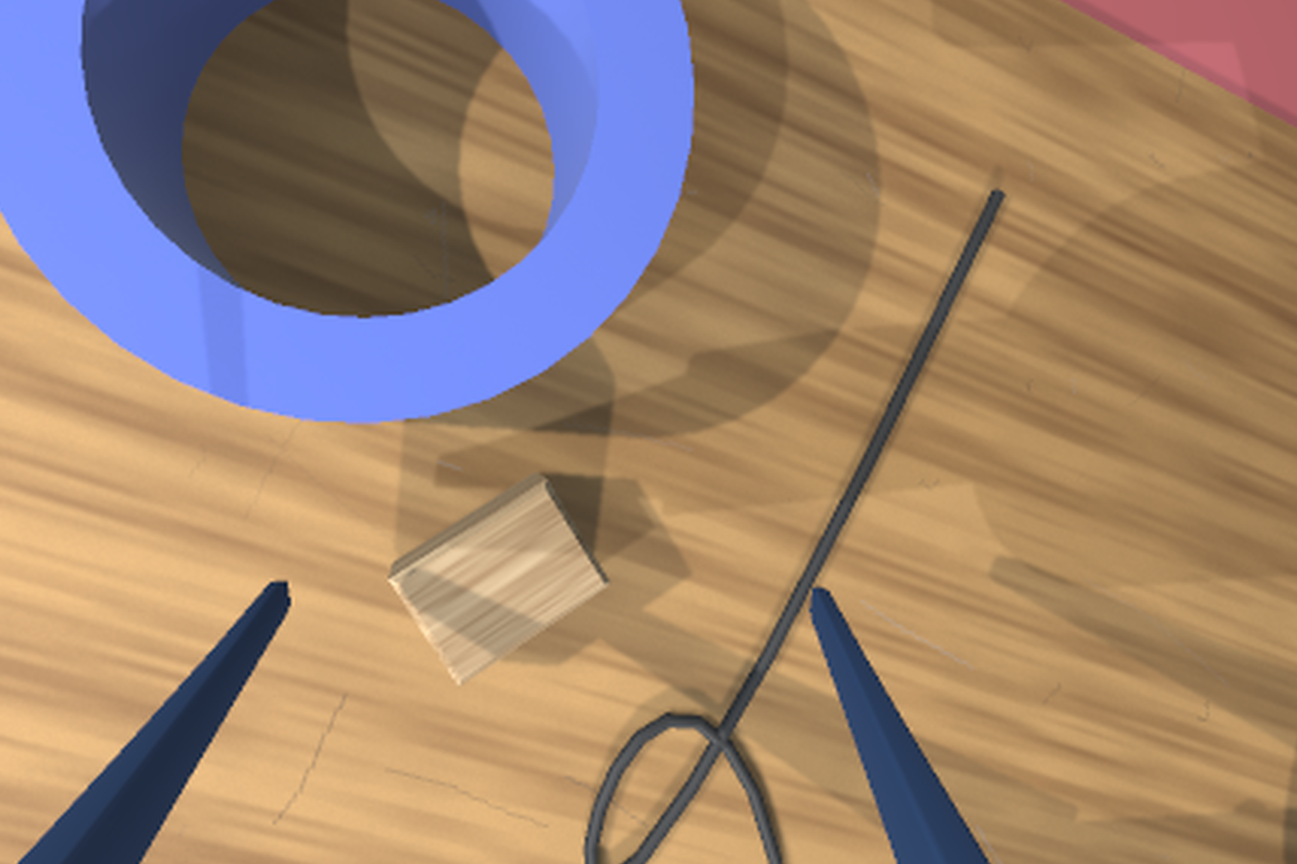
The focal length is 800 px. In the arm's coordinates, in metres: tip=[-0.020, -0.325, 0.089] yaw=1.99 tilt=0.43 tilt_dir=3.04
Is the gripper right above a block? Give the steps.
Block: pixel (498, 577)
Spot straight below the gripper: (529, 565)
Gap right in the picture: about -0.005 m
Gap up in the picture: about -0.002 m
Picture right, in the arm's axes = (cos(yaw), sin(yaw)) = (cos(1.99), sin(1.99)) = (-0.407, 0.913)
Picture up, in the arm's axes = (-sin(yaw), cos(yaw)) = (-0.913, -0.407)
Move = gap right * picture right + gap up * picture up = -0.005 * (-0.407, 0.913) + (-0.002) * (-0.913, -0.407) = (0.004, -0.004) m
New position = tip + move = (-0.020, -0.325) + (0.004, -0.004) = (-0.016, -0.329) m
Distance to move = sqrt(0.004^2 + (-0.004)^2) = 0.006 m
Lined up (within 0.02 m)? 0.006 < 0.02, so yes
